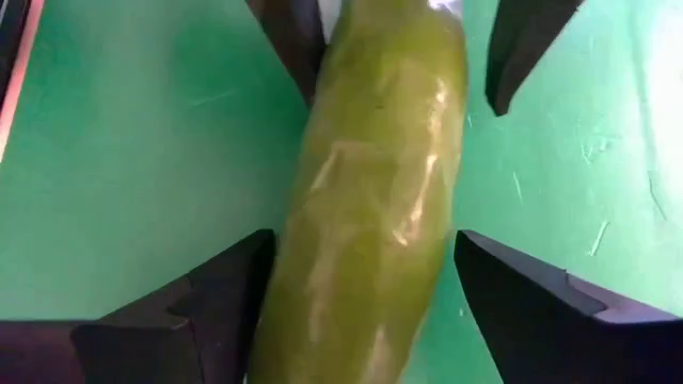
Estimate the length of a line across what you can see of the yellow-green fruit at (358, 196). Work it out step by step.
Real size ~ 4.1 cm
Opposite edges: (296, 181), (449, 219)
Apparent size = sqrt((449 - 296)**2 + (219 - 181)**2) = 158 px
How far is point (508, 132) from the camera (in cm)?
12.3
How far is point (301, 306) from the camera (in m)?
0.079
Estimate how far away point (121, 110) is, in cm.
11.2
